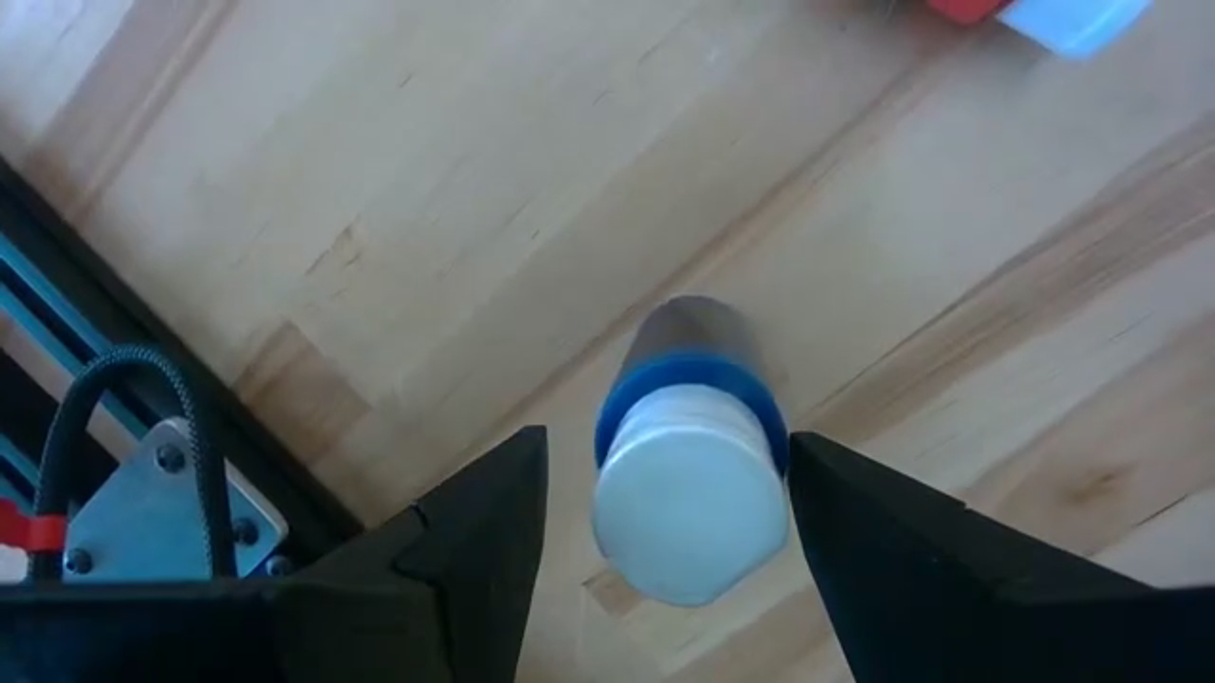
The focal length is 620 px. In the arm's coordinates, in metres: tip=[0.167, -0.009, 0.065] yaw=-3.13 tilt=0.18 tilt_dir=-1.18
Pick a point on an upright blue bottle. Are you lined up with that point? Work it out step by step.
Upright blue bottle: pixel (688, 446)
Going straight down, the gripper lands at: (669, 454)
Gap right in the image ≈ 0.001 m
Gap up in the image ≈ 0.010 m
Image right, in the arm's axes = (cos(yaw), sin(yaw)) = (cos(-3.13), sin(-3.13)) = (-1.000, -0.012)
Image up, in the arm's axes = (-sin(yaw), cos(yaw)) = (0.012, -1.000)
Move = gap right · image right + gap up · image up = 0.001 · (-1.000, -0.012) + 0.010 · (0.012, -1.000) = (-0.001, -0.010) m
Goal = tip + move = (0.167, -0.009) + (-0.001, -0.010) = (0.166, -0.019) m
Distance to move = √((-0.001)² + (-0.010)²) = 0.010 m
Lined up (within 0.02 m)? 0.010 < 0.02, so yes
